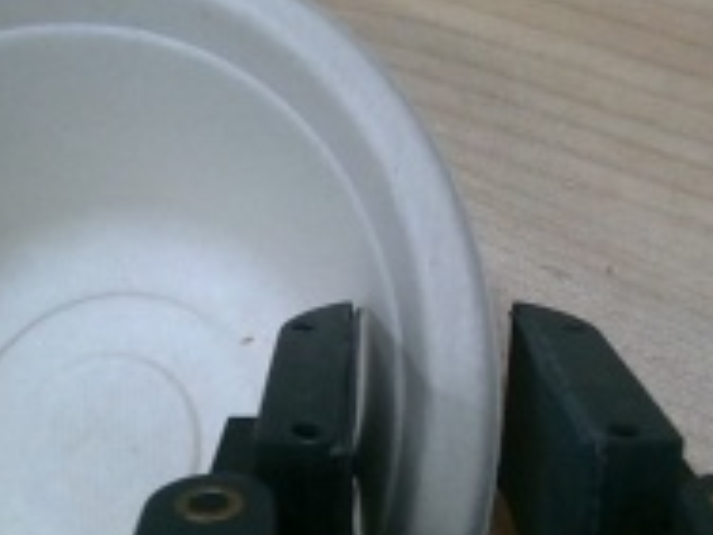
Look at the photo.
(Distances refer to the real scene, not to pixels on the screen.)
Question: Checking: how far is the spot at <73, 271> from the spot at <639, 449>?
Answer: 10.9 cm

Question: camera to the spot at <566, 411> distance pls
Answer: 7.6 cm

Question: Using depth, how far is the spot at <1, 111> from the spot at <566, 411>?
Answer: 10.5 cm

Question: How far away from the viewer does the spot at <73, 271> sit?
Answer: 14.8 cm

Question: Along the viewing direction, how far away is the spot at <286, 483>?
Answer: 7.0 cm

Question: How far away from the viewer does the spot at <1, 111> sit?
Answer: 13.6 cm

